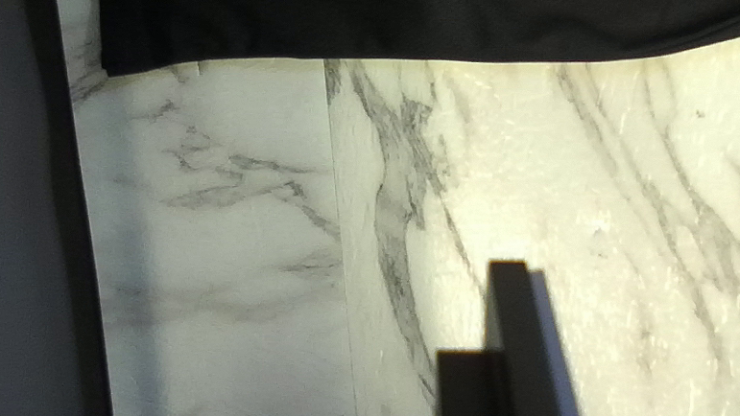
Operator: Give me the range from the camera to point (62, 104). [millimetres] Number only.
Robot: 621
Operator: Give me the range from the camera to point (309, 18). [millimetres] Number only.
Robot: 575
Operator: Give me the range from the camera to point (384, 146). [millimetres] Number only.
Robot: 575
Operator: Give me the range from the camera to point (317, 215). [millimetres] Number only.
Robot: 589
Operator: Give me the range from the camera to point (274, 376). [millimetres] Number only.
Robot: 608
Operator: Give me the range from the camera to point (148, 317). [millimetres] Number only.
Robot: 623
